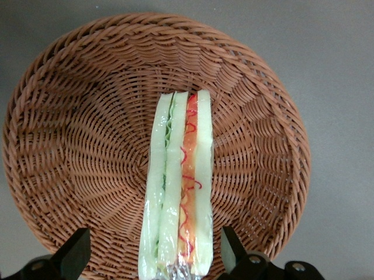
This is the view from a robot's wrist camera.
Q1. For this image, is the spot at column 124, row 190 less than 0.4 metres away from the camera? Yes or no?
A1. Yes.

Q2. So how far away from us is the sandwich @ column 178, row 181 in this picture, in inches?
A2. 6.6 inches.

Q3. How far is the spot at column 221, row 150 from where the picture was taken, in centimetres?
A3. 24.0 centimetres.

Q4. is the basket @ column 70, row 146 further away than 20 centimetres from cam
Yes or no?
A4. Yes.

